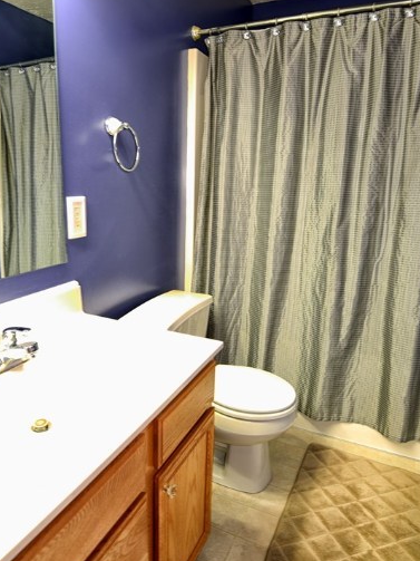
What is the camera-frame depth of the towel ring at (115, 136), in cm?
146.2
